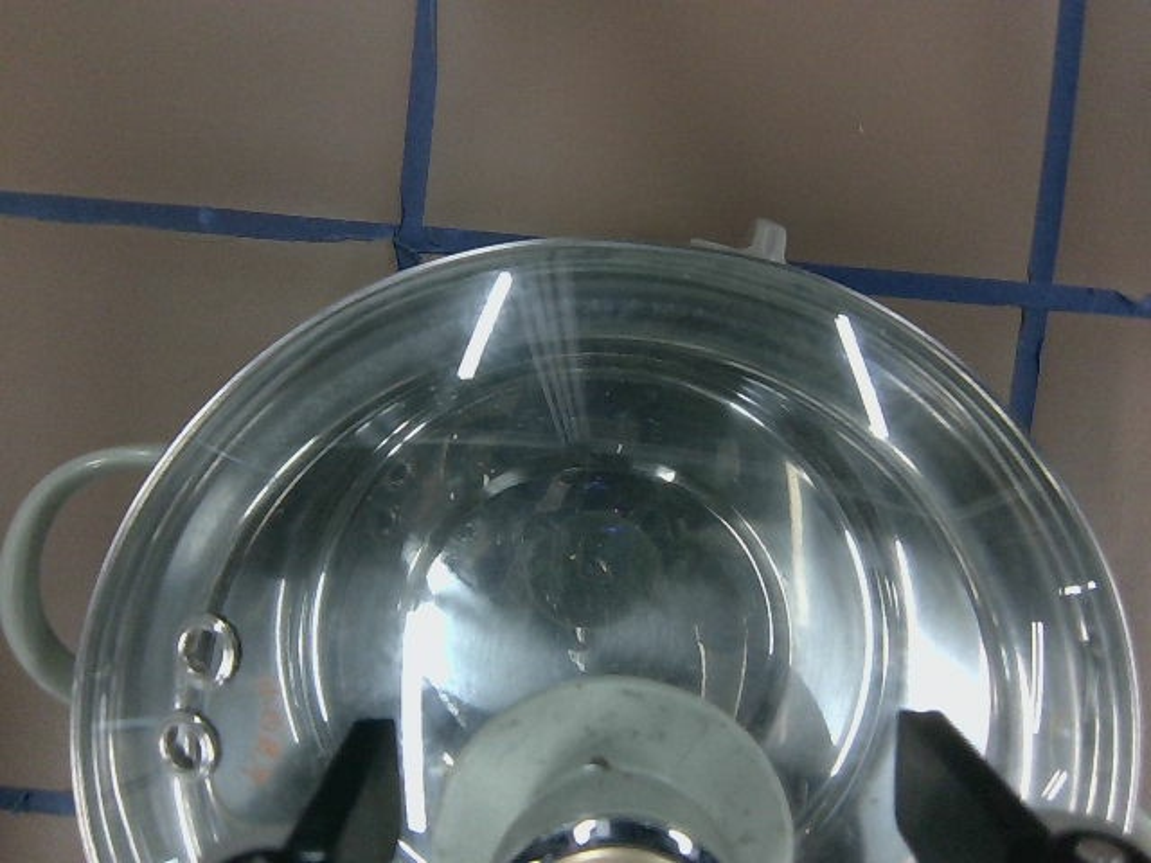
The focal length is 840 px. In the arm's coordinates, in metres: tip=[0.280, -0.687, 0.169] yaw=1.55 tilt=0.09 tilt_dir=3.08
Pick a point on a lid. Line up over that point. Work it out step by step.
Lid: at (536, 466)
Where the gripper would land: (641, 734)
Gap right in the picture: about -0.024 m
Gap up in the picture: about 0.048 m
Picture right, in the arm's axes = (cos(yaw), sin(yaw)) = (cos(1.55), sin(1.55)) = (0.021, 1.000)
Picture up, in the arm's axes = (-sin(yaw), cos(yaw)) = (-1.000, 0.021)
Move = gap right * picture right + gap up * picture up = -0.024 * (0.021, 1.000) + 0.048 * (-1.000, 0.021) = (-0.049, -0.023) m
New position = tip + move = (0.280, -0.687) + (-0.049, -0.023) = (0.231, -0.710) m
Length of the move = sqrt((-0.049)^2 + (-0.023)^2) = 0.054 m
Lined up before the move (within 0.02 m)? 0.054 >= 0.02, so no
